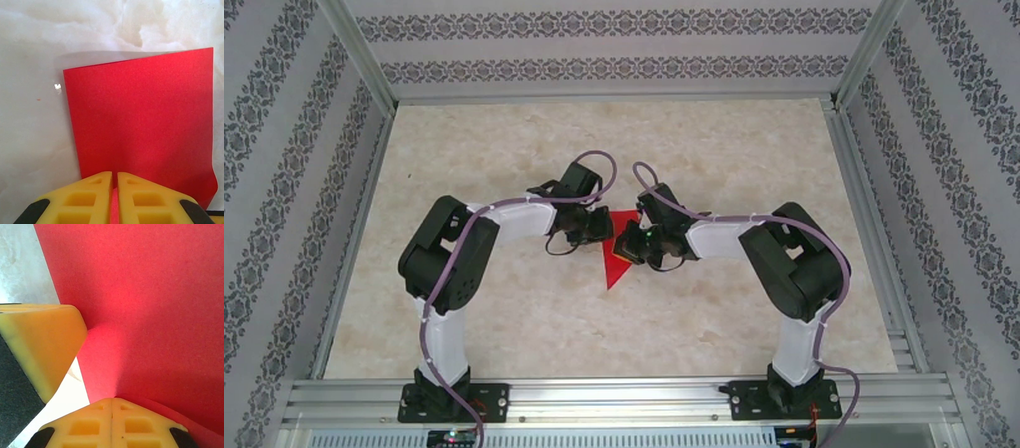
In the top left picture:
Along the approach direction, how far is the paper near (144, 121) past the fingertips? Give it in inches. 0.6 inches
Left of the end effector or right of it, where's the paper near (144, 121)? Right
